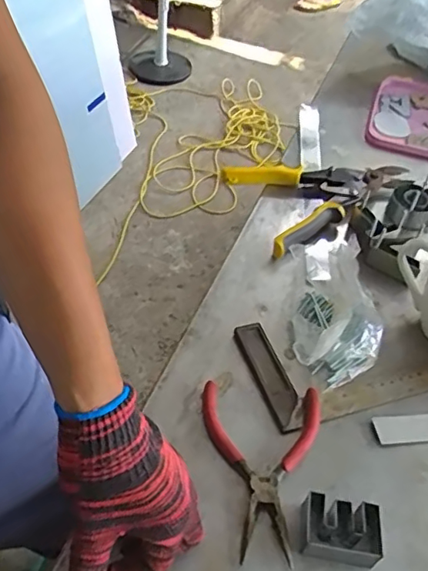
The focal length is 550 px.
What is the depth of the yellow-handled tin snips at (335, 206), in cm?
68.4
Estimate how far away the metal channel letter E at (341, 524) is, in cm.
40.9
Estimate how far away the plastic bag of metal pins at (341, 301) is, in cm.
52.8
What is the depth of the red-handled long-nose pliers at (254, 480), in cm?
44.7
